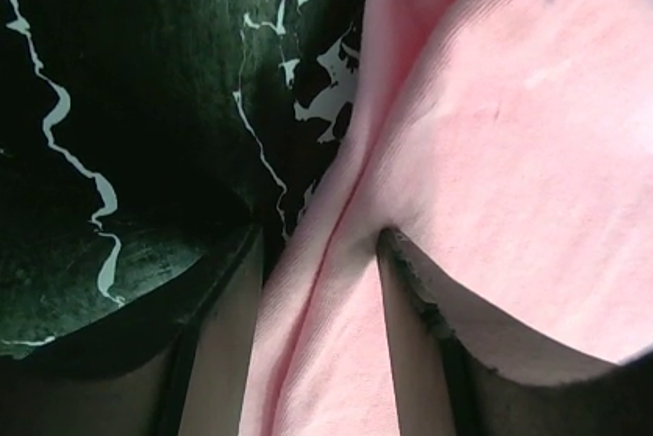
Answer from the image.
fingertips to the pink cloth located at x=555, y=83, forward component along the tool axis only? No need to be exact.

4 cm ahead.

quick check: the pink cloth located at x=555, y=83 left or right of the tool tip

That's right.

